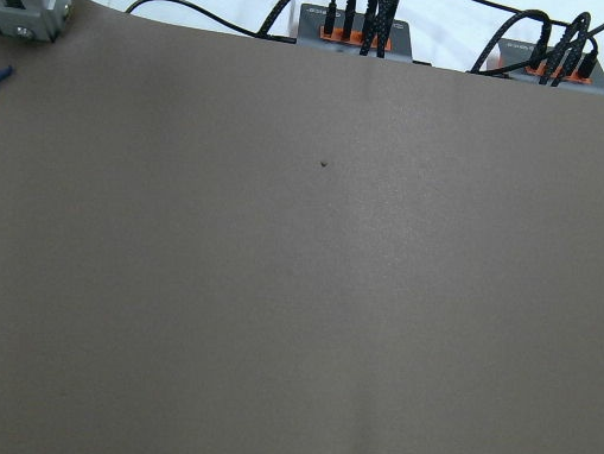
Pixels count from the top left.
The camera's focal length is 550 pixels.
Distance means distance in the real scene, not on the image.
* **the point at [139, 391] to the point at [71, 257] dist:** 8 centimeters
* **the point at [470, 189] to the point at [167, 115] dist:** 18 centimeters
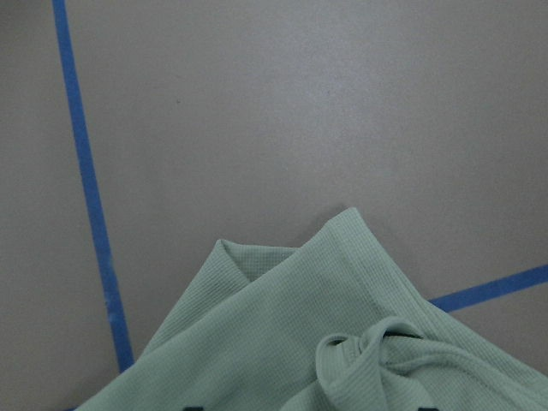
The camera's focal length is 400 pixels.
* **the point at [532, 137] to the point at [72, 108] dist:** 32 centimeters
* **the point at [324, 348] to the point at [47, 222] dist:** 20 centimeters
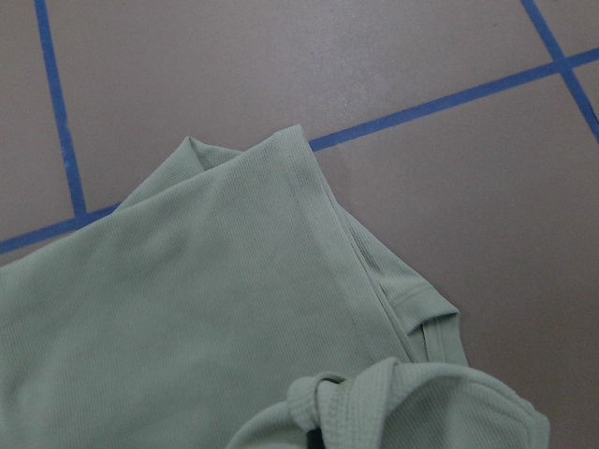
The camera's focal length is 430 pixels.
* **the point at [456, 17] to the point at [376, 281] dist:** 23 centimeters
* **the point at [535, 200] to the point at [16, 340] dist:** 38 centimeters
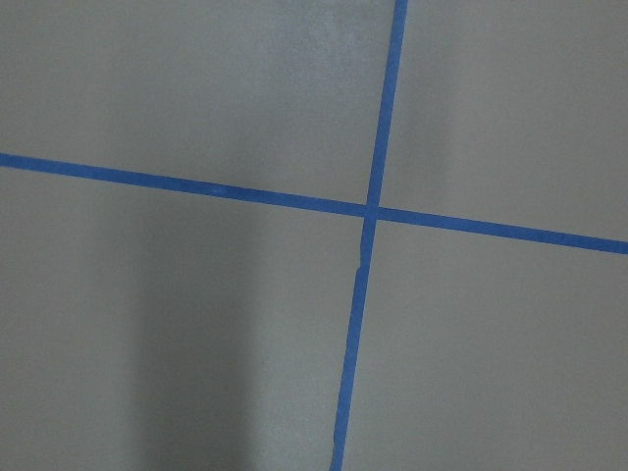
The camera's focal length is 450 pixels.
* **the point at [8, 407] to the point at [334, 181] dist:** 31 centimeters
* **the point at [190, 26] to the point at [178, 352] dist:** 25 centimeters
